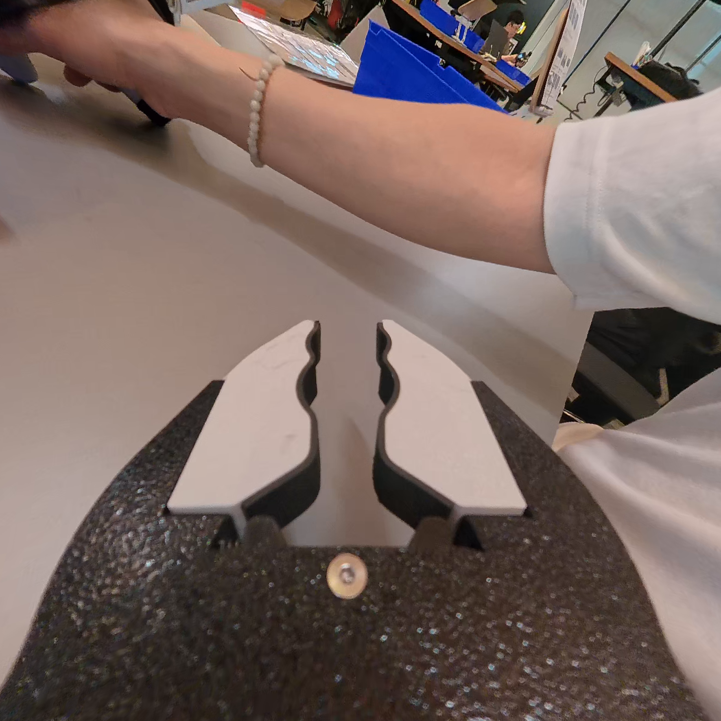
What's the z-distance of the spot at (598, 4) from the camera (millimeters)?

Maybe 4832 millimeters.

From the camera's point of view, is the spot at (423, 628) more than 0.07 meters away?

no

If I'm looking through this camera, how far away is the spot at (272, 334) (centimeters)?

The camera is 20.9 centimeters from the spot at (272, 334).

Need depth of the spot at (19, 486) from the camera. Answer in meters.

I'd estimate 0.117 meters.

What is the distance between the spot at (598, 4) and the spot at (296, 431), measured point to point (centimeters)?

Around 793.6 centimeters, point to point.

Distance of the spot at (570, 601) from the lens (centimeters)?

Estimated at 5.2 centimeters.

